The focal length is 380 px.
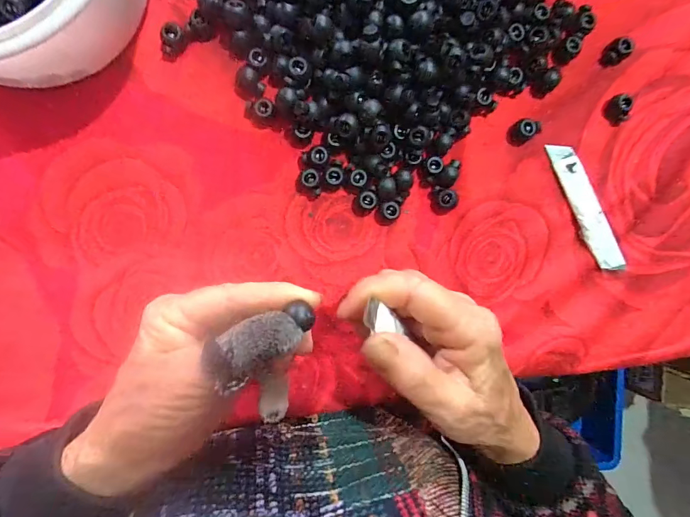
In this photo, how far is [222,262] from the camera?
0.264m

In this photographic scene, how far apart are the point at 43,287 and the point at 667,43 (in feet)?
1.551

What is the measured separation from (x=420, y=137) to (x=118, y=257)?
0.717ft

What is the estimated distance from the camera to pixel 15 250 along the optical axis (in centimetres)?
25.3

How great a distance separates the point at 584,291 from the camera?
283 millimetres

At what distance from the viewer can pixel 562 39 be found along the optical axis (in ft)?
0.864

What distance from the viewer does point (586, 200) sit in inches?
10.87

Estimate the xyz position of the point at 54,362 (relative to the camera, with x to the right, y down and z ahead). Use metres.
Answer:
(-0.194, 0.070, 0.257)

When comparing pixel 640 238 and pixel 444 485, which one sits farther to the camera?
pixel 640 238

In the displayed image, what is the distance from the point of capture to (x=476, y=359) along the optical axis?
0.185m

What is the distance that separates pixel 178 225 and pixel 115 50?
0.374ft

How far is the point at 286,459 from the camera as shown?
23.4 cm

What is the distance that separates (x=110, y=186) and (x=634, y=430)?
117.2cm

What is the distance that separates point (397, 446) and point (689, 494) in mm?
1260

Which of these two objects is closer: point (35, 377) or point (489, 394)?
point (489, 394)

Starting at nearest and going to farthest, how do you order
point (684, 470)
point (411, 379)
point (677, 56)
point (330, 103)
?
1. point (411, 379)
2. point (330, 103)
3. point (677, 56)
4. point (684, 470)

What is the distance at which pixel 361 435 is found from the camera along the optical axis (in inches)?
10.24

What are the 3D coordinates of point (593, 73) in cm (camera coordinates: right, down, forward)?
(18.3, -13.6, 27.8)

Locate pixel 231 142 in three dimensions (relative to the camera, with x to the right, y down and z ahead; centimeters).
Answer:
(-7.8, -8.0, 26.3)

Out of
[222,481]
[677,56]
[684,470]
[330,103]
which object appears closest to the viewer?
[222,481]

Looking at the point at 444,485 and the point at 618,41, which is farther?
the point at 618,41

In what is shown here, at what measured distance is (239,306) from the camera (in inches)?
7.41

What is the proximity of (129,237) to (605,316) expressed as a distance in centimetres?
34.7
